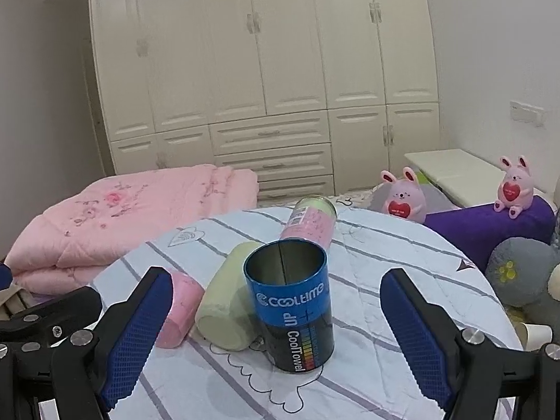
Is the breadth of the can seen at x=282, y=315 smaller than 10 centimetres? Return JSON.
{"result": true}
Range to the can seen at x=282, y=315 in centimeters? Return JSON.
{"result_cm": 23.1}
